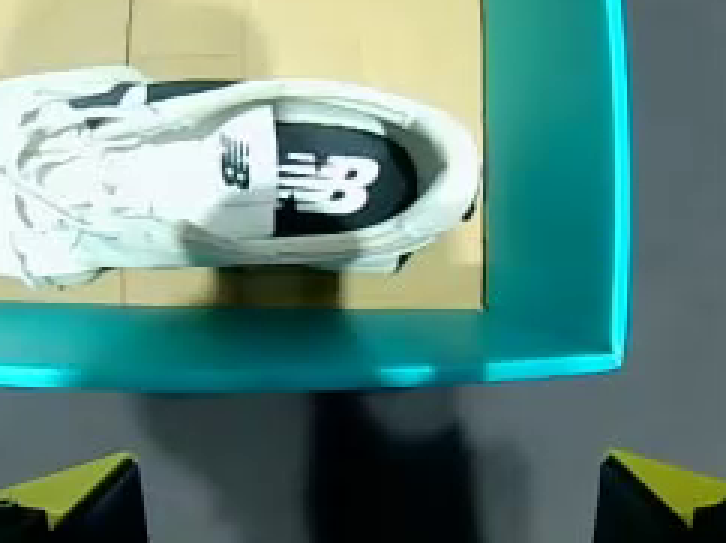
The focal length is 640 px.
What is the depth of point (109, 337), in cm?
25.5
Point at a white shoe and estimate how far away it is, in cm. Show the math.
Pixel: (184, 178)
Opposite edges: (180, 90), (189, 267)
Apparent span = √((189 − 180)² + (267 − 90)²) = 177 px
True span ≈ 7.1 cm
Distance from the camera = focal length × true span / apparent span = 640 × 7.1 / 177 = 25.7 cm
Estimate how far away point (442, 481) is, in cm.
38.3
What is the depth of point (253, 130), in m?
0.250
